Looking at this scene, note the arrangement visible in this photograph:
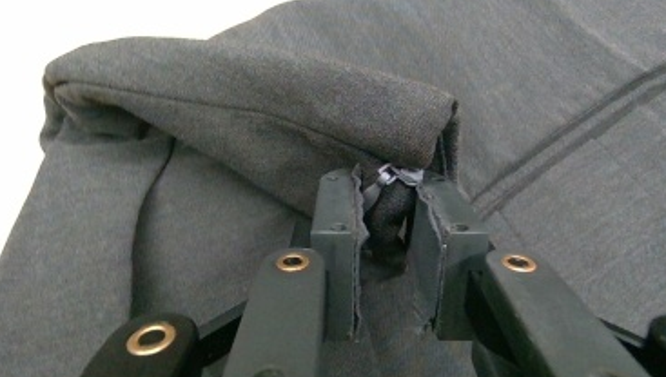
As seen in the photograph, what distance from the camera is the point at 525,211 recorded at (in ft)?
0.492

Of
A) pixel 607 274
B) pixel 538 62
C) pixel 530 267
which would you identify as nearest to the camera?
pixel 530 267

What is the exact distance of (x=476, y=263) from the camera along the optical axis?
77 millimetres

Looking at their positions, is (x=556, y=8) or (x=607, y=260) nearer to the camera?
(x=607, y=260)

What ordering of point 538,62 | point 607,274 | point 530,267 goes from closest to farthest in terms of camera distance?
point 530,267
point 607,274
point 538,62

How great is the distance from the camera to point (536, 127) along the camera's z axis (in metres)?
0.169

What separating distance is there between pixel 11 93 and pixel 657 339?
223 mm

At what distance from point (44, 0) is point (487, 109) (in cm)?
22.0

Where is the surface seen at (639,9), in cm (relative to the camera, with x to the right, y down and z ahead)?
(17.2, -10.0, 21.1)

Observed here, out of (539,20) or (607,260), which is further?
(539,20)

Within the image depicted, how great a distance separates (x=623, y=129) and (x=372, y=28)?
0.125 meters

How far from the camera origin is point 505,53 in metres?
0.191

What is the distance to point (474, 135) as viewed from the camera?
166 mm

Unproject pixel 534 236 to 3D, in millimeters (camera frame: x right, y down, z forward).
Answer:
(76, 18, 145)

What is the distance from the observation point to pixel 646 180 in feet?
0.516

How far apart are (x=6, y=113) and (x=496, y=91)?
21.0 centimetres

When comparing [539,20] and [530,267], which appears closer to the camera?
[530,267]

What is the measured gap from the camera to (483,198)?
0.498 feet

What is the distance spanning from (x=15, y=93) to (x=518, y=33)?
235 mm

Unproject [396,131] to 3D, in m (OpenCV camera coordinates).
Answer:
(0.017, -0.015, 0.103)

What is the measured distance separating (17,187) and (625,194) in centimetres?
23.3

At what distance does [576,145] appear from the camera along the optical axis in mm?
165

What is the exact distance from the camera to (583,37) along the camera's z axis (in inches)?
7.79
